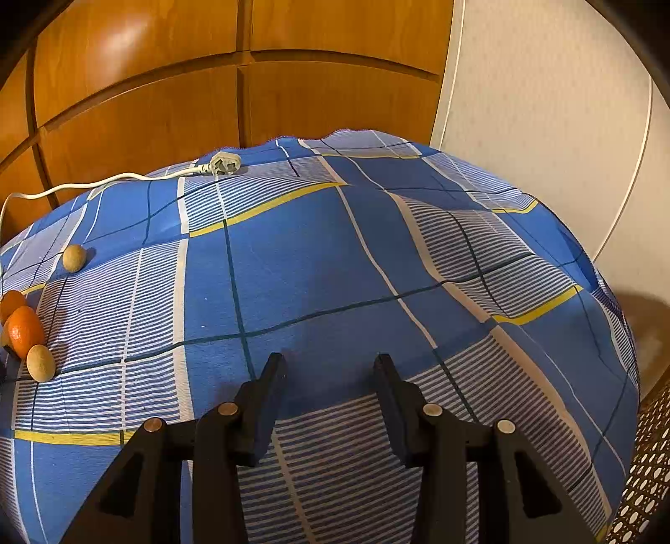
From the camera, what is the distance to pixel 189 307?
135 millimetres

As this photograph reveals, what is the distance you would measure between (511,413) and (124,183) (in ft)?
1.38

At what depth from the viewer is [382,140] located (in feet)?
1.21

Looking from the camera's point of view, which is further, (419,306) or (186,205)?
(186,205)

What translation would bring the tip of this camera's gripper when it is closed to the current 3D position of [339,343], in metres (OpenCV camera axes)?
(0.004, -0.010, 0.000)

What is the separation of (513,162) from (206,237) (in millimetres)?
455

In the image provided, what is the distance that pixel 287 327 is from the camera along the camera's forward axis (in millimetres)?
134

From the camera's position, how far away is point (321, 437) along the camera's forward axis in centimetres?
9.5

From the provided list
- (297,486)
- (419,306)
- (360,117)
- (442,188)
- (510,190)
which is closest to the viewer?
(297,486)

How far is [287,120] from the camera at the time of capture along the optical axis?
1.114 ft

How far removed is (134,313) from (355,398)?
14.2 cm

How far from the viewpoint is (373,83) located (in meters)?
0.33

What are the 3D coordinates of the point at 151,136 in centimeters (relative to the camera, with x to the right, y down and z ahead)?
(-26.6, -23.2, 26.1)

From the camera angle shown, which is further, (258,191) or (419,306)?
(258,191)

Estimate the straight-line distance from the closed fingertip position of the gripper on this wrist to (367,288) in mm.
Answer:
52

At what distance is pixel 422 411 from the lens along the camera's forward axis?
7.6cm

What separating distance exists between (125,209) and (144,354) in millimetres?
188

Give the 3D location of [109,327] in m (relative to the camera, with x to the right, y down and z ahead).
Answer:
(-0.141, 0.022, 0.119)

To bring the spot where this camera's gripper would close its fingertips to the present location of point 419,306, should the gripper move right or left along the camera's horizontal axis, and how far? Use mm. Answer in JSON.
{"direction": "right", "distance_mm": 53}

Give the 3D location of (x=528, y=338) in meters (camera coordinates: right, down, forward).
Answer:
(0.122, 0.029, 0.122)

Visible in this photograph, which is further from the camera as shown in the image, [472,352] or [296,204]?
[296,204]

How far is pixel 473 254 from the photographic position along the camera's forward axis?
0.17 meters

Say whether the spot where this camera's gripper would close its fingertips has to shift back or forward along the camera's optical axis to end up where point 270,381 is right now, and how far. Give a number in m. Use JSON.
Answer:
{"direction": "back", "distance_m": 0.038}

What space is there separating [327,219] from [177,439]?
6.46 inches

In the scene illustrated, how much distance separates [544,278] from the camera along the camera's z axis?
154 millimetres

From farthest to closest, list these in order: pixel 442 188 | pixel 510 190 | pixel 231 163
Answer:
pixel 510 190
pixel 442 188
pixel 231 163

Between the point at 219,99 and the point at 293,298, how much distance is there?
341 mm
